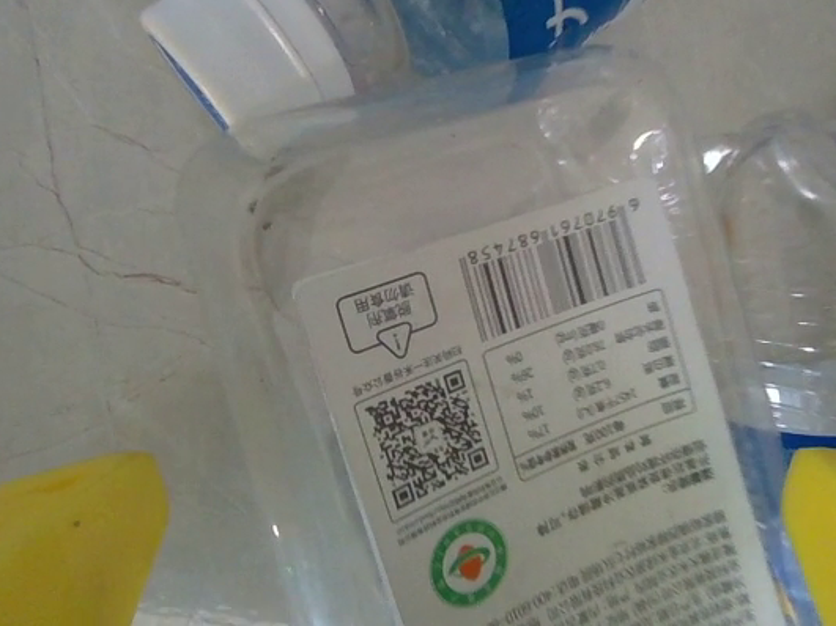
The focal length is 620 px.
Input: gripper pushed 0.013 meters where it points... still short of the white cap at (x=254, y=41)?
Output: Yes
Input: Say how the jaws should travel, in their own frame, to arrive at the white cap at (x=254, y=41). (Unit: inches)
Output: It's 1.3 inches to the left, 2.4 inches up and 1.1 inches forward in the gripper's frame.
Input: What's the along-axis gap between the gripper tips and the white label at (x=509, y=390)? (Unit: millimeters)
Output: 7 millimeters along the approach axis.
